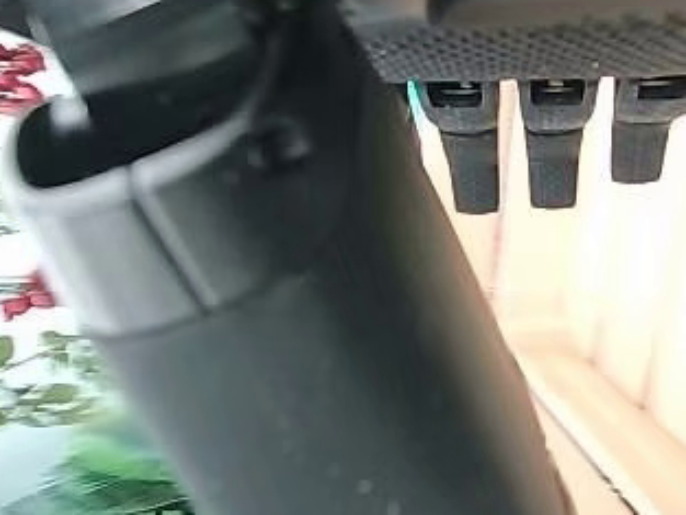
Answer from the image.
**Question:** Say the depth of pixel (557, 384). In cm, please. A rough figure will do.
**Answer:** The camera is 46 cm from pixel (557, 384).

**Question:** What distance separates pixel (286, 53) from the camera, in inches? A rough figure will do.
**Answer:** The depth is 2 in.

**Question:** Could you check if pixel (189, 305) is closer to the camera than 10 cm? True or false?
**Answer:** True.

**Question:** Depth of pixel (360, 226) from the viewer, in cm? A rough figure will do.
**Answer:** Roughly 6 cm.

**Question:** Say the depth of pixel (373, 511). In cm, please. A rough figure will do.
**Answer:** It's 7 cm away.

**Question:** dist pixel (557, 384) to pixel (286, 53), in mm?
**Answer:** I'd say 452 mm.

